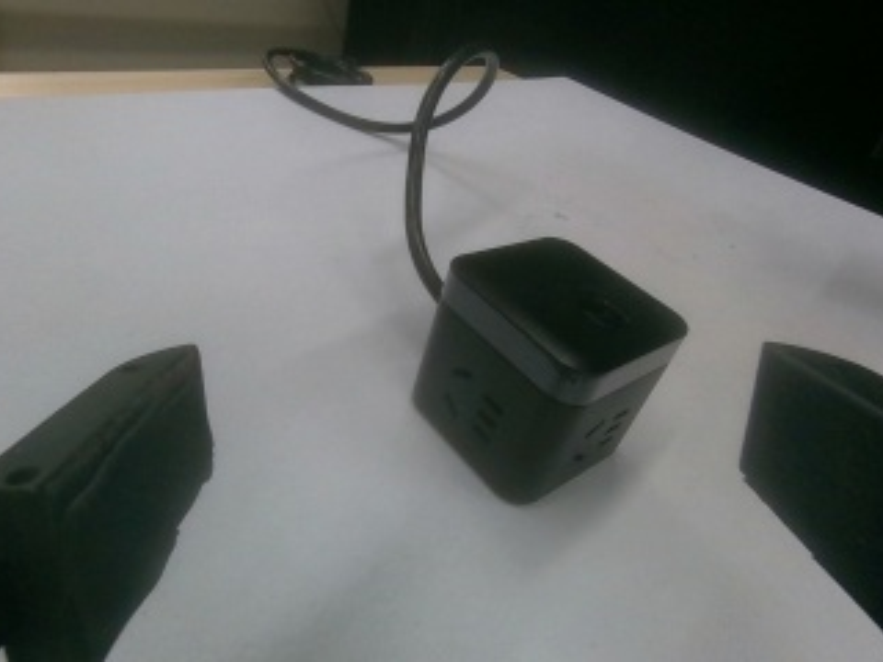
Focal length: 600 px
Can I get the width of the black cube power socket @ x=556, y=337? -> 2.9 inches
